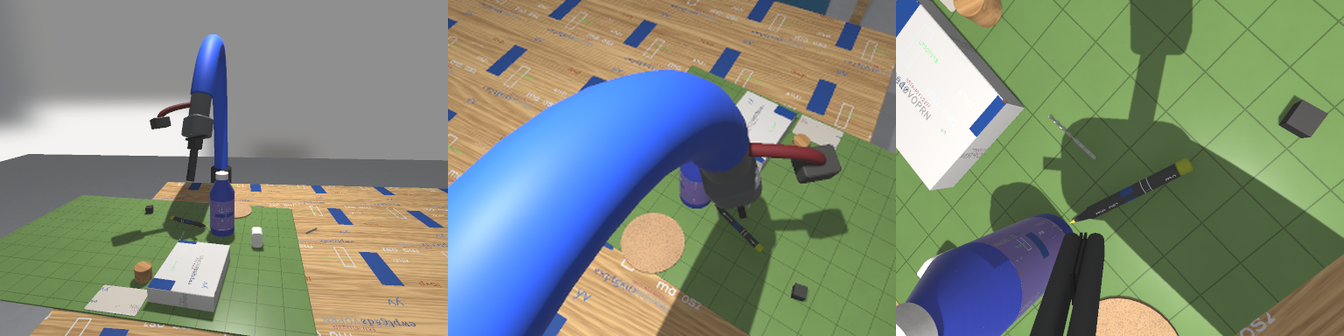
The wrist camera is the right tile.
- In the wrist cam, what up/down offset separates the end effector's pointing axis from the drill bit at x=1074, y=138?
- 1.6cm up
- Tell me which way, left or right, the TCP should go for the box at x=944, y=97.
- Left
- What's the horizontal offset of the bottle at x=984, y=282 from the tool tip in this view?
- 5.6cm left
